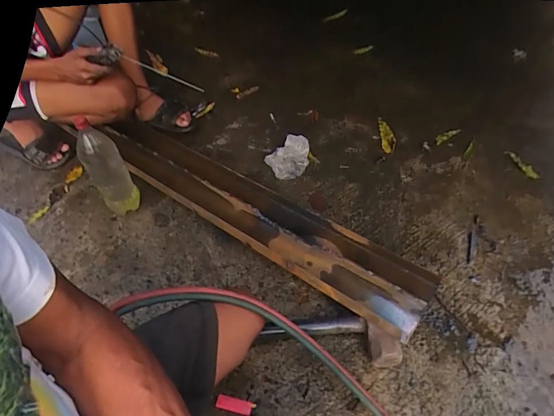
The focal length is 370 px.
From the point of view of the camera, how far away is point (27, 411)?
264 mm

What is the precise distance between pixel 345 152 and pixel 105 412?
89.5 cm

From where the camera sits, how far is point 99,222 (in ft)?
3.20

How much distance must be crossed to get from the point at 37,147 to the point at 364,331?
1.03m

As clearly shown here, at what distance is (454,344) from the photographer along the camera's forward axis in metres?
0.72

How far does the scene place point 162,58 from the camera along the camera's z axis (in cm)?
137.9

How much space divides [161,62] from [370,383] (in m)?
1.25

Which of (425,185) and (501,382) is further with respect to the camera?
(425,185)

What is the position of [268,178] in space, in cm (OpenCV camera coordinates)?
(-2.5, -8.3, 103.9)

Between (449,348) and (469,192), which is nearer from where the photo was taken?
(449,348)

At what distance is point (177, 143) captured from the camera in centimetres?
102.9

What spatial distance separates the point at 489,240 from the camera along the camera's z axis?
2.848ft

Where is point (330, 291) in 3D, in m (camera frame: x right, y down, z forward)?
(0.107, 0.165, 0.733)

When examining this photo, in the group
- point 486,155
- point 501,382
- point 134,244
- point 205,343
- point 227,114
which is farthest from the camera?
point 227,114

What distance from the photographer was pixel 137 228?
0.96 meters

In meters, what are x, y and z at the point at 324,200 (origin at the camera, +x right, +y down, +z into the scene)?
(0.127, -0.019, 0.996)

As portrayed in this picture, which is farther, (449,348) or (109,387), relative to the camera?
(449,348)

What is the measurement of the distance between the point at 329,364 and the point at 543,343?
42.3 cm

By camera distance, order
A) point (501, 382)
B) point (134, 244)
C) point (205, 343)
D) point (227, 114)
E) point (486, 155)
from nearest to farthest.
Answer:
1. point (205, 343)
2. point (501, 382)
3. point (134, 244)
4. point (486, 155)
5. point (227, 114)

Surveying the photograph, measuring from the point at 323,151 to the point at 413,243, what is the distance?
0.38 meters

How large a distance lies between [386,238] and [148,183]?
637 millimetres

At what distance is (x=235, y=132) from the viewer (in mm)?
1151

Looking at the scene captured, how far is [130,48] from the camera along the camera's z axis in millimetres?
943
